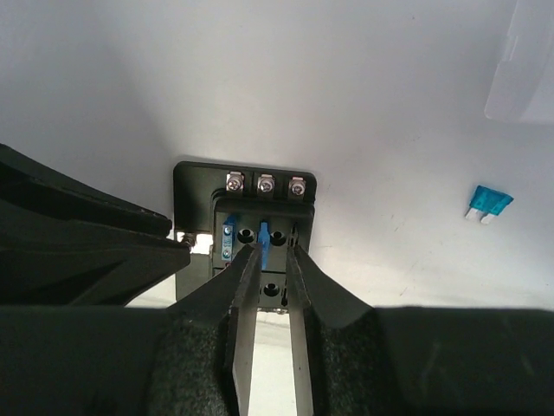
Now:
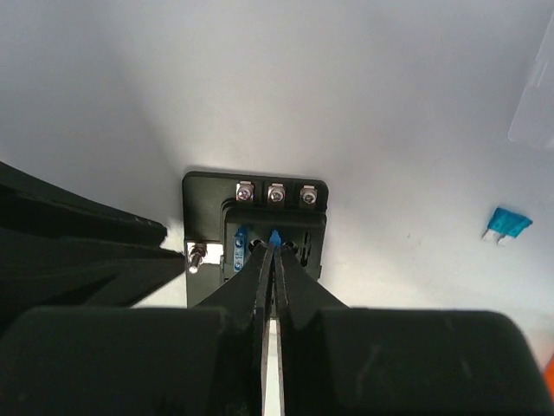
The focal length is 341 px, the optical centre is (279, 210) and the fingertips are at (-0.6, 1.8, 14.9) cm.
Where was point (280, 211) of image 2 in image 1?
[269, 202]
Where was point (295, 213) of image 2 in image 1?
[284, 204]
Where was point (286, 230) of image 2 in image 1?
[275, 220]
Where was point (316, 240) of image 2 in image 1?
[304, 230]
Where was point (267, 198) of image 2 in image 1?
[257, 189]
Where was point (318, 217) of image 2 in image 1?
[307, 208]
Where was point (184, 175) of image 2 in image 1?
[176, 165]
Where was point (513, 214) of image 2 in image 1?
[494, 191]
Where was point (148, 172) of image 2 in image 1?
[140, 162]
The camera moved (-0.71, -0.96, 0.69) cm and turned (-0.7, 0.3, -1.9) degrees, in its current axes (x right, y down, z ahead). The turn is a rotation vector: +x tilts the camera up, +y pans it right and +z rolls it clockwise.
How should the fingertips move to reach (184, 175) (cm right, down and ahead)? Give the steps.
In image 1: (176, 165)
Lens distortion: small
With the camera's turn undone = (176, 165) rotated by (0.7, -0.3, 1.9) degrees = (175, 157)
Disparity in y = 157 − 175 = -18 px
Pixels from centre = 157 − 210 = -53 px
Depth = (focal length × move down − pixels from centre × move ahead) ÷ disparity = (341 × (-0.96) − (-53) × 0.69) ÷ (-18) = (-327.36 − (-36.57)) ÷ (-18) = -290.79 ÷ (-18) = 16.2 cm
Right of the camera = (x − centre x) × depth ÷ focal length = (184 − 279) × 16.2 ÷ 341 = -4.5 cm
Down from the camera = (y − centre y) × depth ÷ focal length = (175 − 210) × 16.2 ÷ 341 = -1.7 cm
Offset = (right, down, depth) − fingertips = (-4.5, -1.7, 16.2) − (-0.6, 1.8, 14.9) = (-3.9, -3.5, 1.3) cm
If I closed now, would that point be between the fingertips? no
